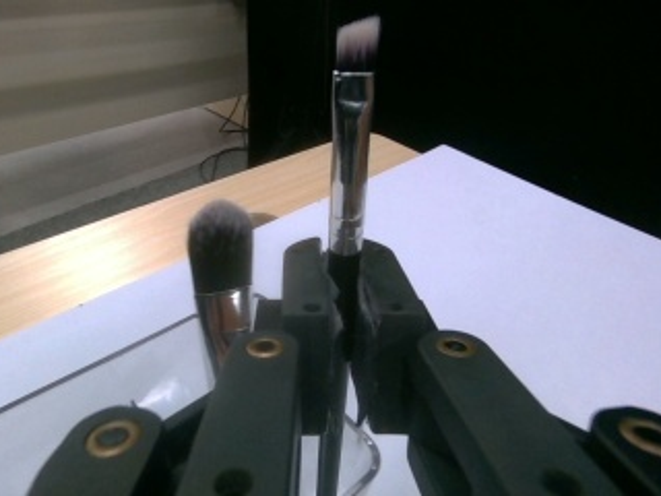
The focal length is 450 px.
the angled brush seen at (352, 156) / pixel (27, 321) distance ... 26.5 cm
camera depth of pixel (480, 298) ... 30.7 cm
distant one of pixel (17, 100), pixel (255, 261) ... pixel (17, 100)
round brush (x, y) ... (222, 257)
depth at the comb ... can't see any comb
